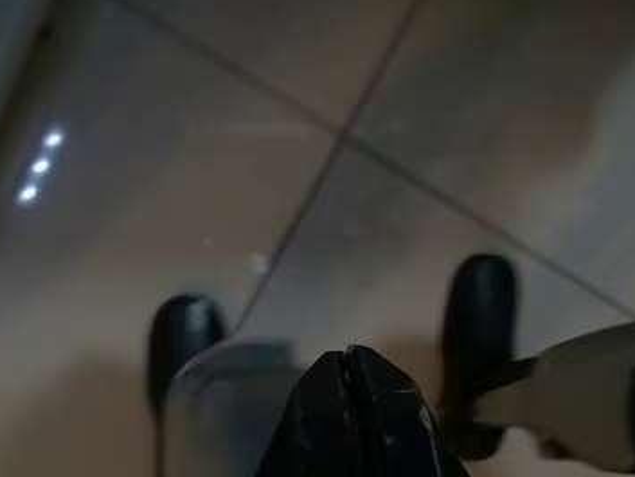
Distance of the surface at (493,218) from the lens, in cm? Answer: I'd say 70.5 cm.
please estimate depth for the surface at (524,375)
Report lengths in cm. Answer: I'd say 55.2 cm.
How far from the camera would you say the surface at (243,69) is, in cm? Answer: About 64.9 cm from the camera.
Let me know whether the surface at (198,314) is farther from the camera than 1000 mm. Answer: No.
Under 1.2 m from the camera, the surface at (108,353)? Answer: Yes.
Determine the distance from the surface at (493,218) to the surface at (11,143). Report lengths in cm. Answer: They're about 44.0 cm apart.
